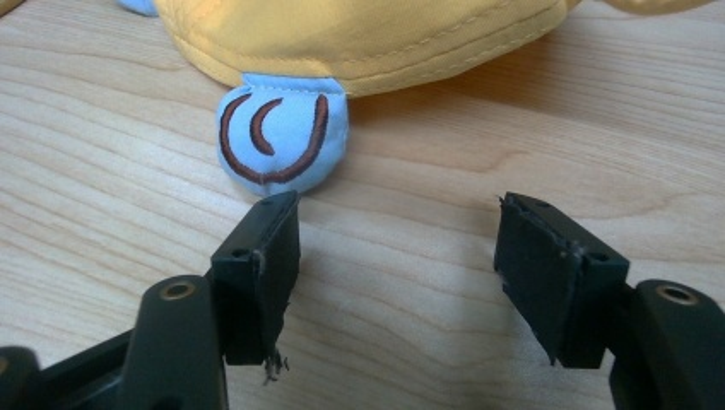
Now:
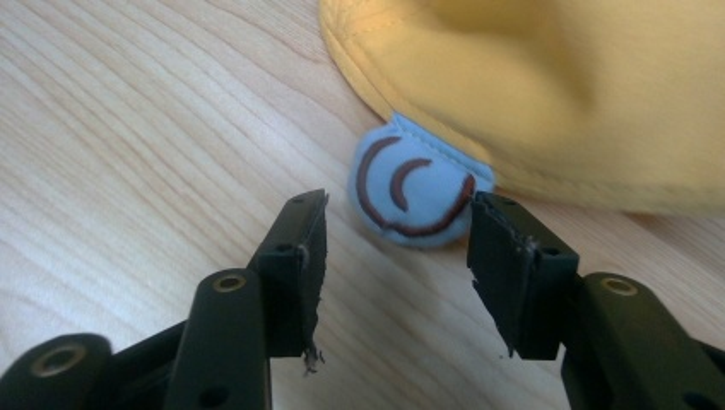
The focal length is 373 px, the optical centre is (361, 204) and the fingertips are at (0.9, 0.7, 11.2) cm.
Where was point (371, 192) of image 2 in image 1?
[237, 151]
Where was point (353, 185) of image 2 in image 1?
[220, 154]
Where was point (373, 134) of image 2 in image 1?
[226, 98]
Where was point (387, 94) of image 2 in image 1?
[230, 60]
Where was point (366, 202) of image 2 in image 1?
[236, 163]
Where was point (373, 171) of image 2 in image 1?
[233, 131]
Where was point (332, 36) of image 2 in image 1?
[179, 39]
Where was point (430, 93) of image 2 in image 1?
[256, 34]
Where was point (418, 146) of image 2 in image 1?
[269, 92]
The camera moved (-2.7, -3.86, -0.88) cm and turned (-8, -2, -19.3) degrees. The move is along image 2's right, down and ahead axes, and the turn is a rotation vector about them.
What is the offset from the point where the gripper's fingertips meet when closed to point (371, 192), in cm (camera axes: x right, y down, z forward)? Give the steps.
Match in image 1: (237, 151)
Lens distortion: small
Without the rotation = (237, 151) rotated by (8, 2, 19.3) degrees = (281, 61)
Shift in y = 61 - 192 = -131 px
Pixels from centre = 61 - 204 = -143 px
Depth = (focal length * move down - pixels from centre * move ahead) / shift = (373 * (-3.86) - (-143) * (-0.88)) / (-131) = (-1439.78 - 125.84) / (-131) = -1565.62 / (-131) = 12.0 cm
Right of the camera = (x - centre x) * depth / focal length = (371 - 361) * 12.0 / 373 = 0.3 cm
Down from the camera = (y - centre y) * depth / focal length = (192 - 204) * 12.0 / 373 = -0.4 cm
Offset = (right, down, depth) - fingertips = (0.3, -0.4, 12.0) - (0.9, 0.7, 11.2) = (-0.6, -1.1, 0.8) cm
Between the fingers? maybe
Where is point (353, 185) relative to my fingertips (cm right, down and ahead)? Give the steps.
Match in image 1: (220, 154)
Lens distortion: small
Without the rotation = (220, 154) rotated by (8, 2, 19.3) degrees = (263, 58)
Shift in y = 58 - 185 = -127 px
Pixels from centre = 58 - 204 = -146 px
Depth = (focal length * move down - pixels from centre * move ahead) / shift = (373 * (-3.86) - (-146) * (-0.88)) / (-127) = (-1439.78 - 128.48) / (-127) = -1568.26 / (-127) = 12.3 cm
Right of the camera = (x - centre x) * depth / focal length = (353 - 361) * 12.3 / 373 = -0.3 cm
Down from the camera = (y - centre y) * depth / focal length = (185 - 204) * 12.3 / 373 = -0.6 cm
Offset = (right, down, depth) - fingertips = (-0.3, -0.6, 12.3) - (0.9, 0.7, 11.2) = (-1.2, -1.3, 1.1) cm
Between the fingers? no
